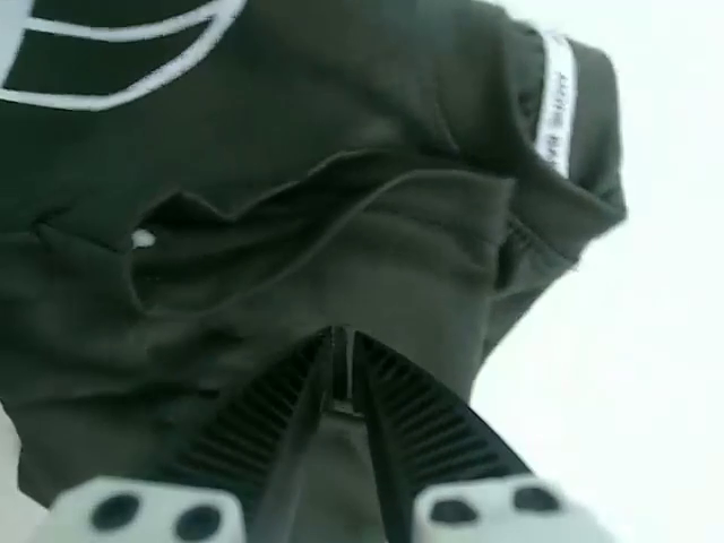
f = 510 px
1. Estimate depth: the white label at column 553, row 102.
~13 centimetres
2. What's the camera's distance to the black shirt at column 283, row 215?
~14 centimetres
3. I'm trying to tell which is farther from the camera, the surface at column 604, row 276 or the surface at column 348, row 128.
the surface at column 604, row 276
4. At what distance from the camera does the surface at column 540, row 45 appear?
~13 centimetres
